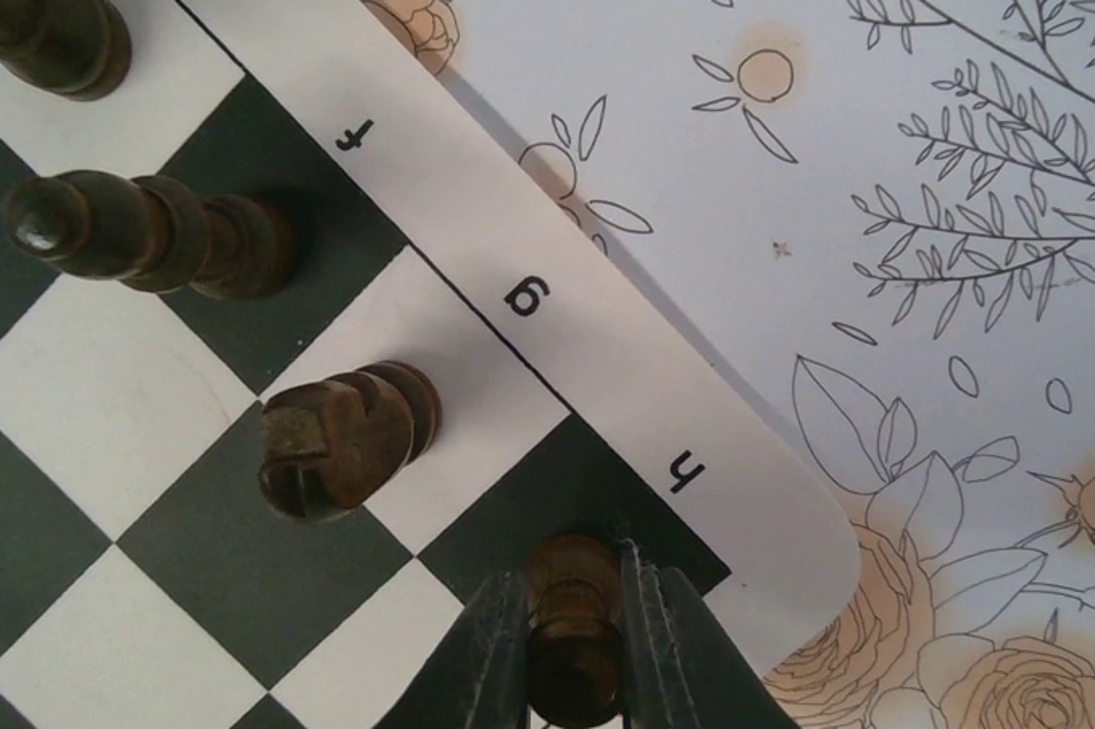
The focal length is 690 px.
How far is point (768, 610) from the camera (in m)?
0.115
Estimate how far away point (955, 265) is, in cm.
10.8
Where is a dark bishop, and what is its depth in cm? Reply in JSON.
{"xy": [144, 231], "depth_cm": 7.9}
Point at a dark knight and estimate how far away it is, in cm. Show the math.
Location: (345, 441)
Endpoints: (330, 378), (366, 498)
Span in pixels = √((366 − 330)² + (498 − 378)²) = 125 px
Actual span ≈ 1.5 cm
Distance from the camera = focal length × actual span / span in pixels = 690 × 1.5 / 125 = 8.3 cm
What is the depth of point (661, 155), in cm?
10.9
